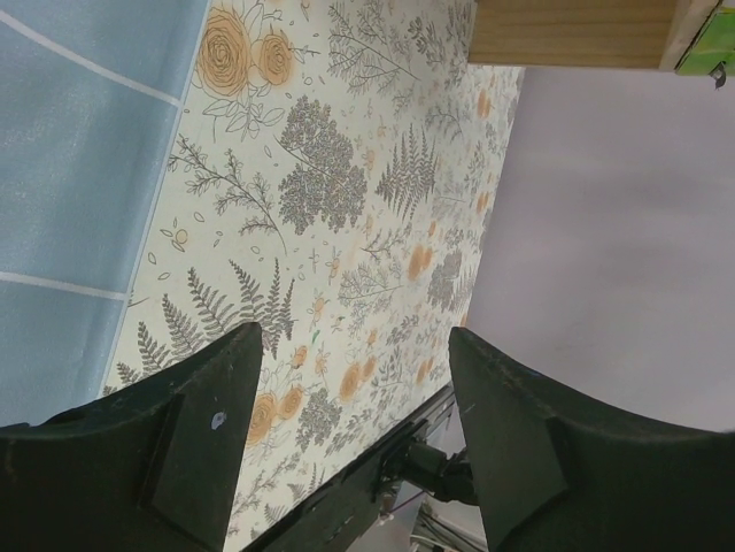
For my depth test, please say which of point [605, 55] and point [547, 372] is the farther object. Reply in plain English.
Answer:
That would be point [547, 372].
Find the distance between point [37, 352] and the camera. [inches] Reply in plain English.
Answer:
Estimated at 6.6 in.
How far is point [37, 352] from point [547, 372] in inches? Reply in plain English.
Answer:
Around 34.7 in, point to point.
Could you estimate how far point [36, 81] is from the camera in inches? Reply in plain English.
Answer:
Maybe 5.9 in.
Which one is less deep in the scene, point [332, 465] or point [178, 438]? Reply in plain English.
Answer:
Closer: point [178, 438]
